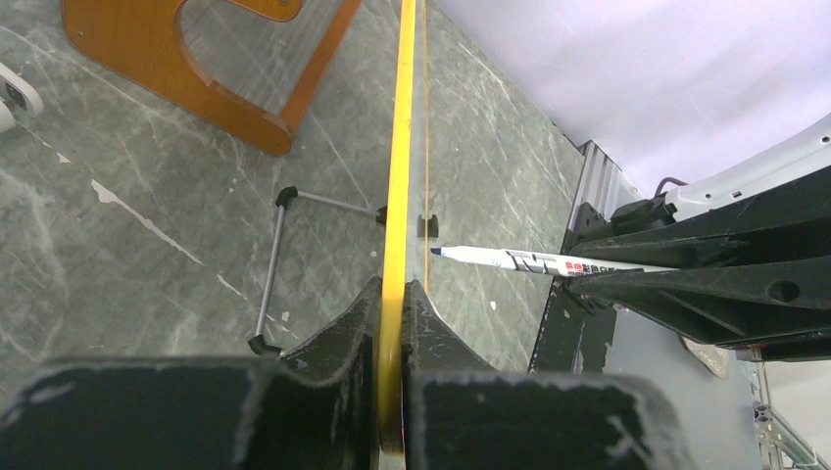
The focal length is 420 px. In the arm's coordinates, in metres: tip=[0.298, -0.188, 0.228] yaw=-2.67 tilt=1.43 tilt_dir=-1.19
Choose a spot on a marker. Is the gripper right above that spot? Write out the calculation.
Marker: at (526, 261)
Going straight down, the gripper lands at: (247, 385)
Offset right in the image ≈ 0.075 m
Offset up in the image ≈ 0.034 m
Image right, in the arm's axes = (cos(yaw), sin(yaw)) = (cos(-2.67), sin(-2.67)) = (-0.891, -0.454)
Image up, in the arm's axes = (-sin(yaw), cos(yaw)) = (0.454, -0.891)
Move = offset right · image right + offset up · image up = 0.075 · (-0.891, -0.454) + 0.034 · (0.454, -0.891) = (-0.051, -0.064) m
Target = tip + move = (0.298, -0.188) + (-0.051, -0.064) = (0.247, -0.252) m
Length of the move = √((-0.051)² + (-0.064)²) = 0.082 m
Lined up (within 0.02 m)? 0.082 ≥ 0.02, so no
